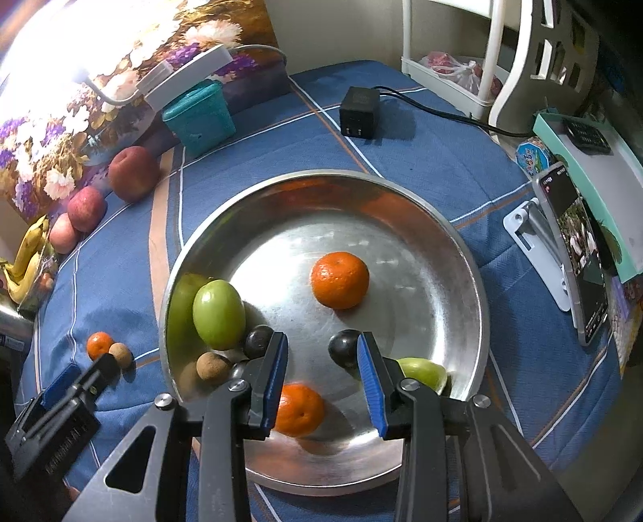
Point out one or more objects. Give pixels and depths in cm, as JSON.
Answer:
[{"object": "green fruit", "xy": [219, 314], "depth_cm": 15.5}, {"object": "metal bowl", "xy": [458, 243], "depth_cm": 15.1}, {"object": "brown fruit", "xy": [212, 366], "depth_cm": 15.6}]

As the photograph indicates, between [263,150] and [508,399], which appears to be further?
[263,150]

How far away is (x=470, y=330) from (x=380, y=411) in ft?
0.34

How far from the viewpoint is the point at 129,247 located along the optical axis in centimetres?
23.4

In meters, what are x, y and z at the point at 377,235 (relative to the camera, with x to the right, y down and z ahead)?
(0.047, -0.034, 0.196)

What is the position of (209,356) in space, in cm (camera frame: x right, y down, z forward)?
(-8.1, 5.9, 16.0)

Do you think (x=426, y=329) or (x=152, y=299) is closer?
(x=426, y=329)

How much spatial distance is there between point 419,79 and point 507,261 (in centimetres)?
41.1

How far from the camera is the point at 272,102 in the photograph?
30.7cm

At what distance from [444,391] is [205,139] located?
36.7cm

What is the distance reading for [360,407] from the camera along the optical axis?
15.3 cm

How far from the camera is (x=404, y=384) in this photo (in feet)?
0.25

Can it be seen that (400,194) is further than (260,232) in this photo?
No

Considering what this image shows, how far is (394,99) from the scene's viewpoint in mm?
275

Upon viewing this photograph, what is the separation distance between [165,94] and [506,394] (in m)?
0.46

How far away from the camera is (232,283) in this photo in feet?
0.66

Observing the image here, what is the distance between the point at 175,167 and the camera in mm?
279

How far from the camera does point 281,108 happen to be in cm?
29.5
